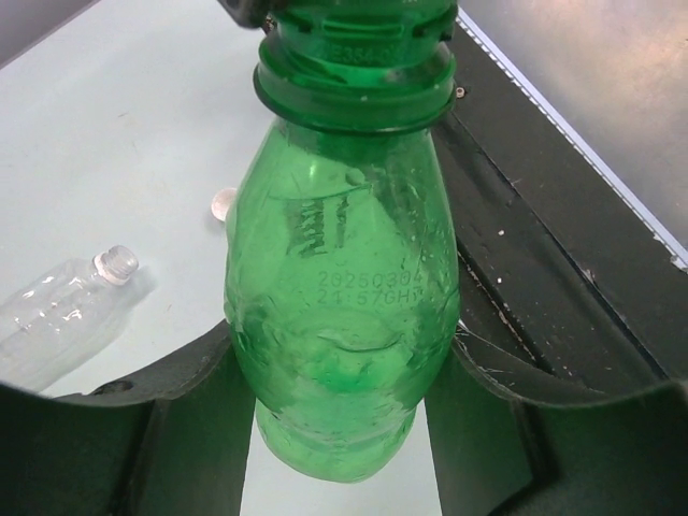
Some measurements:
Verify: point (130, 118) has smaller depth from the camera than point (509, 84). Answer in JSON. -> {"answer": false}
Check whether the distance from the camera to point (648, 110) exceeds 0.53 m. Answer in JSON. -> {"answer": false}
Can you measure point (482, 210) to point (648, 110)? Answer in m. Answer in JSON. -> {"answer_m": 0.152}
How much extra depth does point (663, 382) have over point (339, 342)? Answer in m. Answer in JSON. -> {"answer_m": 0.198}
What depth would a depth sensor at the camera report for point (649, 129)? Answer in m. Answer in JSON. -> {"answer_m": 0.324}
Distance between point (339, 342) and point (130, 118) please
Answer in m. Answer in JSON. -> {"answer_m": 0.447}
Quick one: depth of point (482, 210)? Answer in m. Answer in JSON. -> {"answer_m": 0.336}
